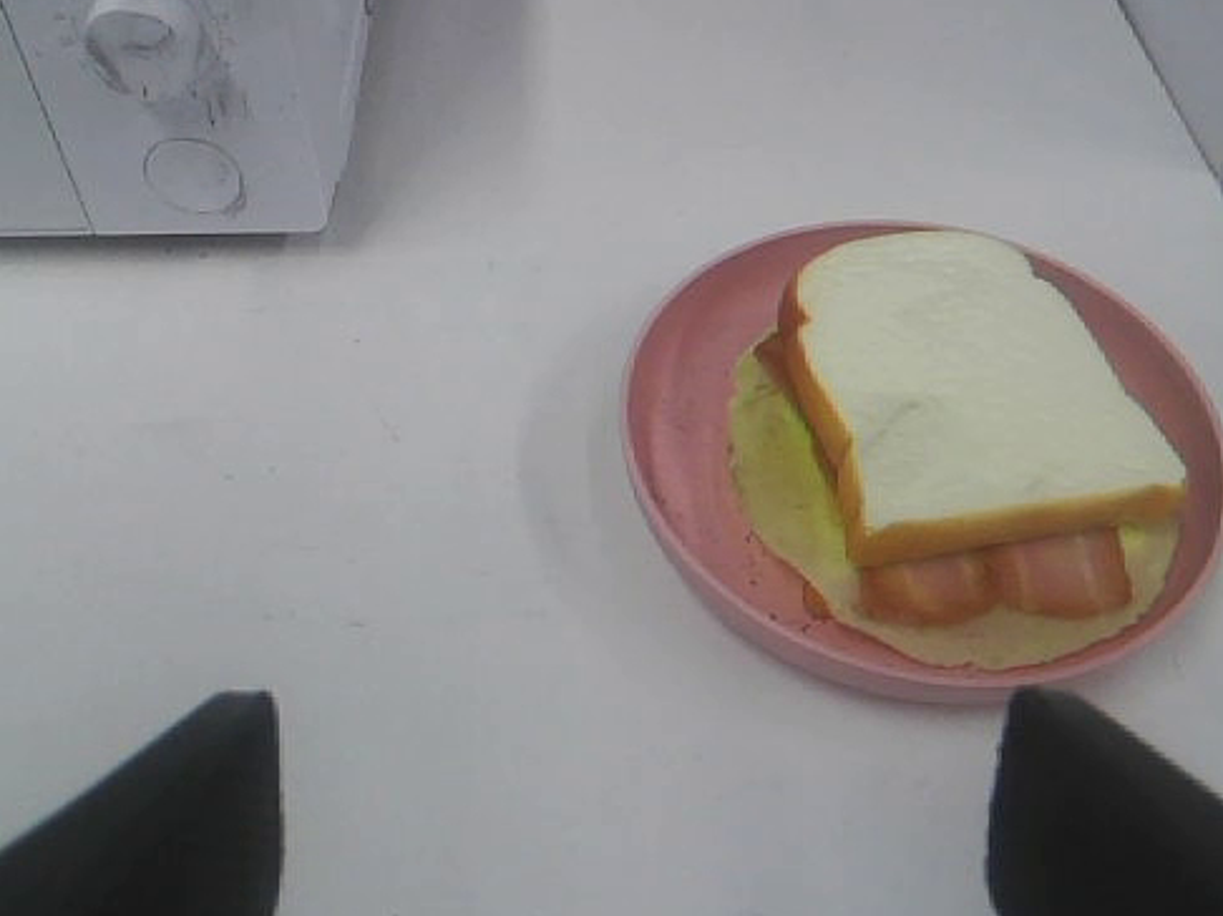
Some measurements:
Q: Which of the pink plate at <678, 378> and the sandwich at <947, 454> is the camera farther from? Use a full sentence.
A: Of the pink plate at <678, 378> and the sandwich at <947, 454>, the one sitting further away is the pink plate.
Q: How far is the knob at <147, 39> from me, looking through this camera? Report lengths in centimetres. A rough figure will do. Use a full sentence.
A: From the lens, the knob at <147, 39> is about 42 centimetres away.
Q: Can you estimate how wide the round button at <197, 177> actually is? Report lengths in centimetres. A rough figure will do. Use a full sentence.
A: A gripper closing on the round button at <197, 177> needs an opening of about 4 centimetres.
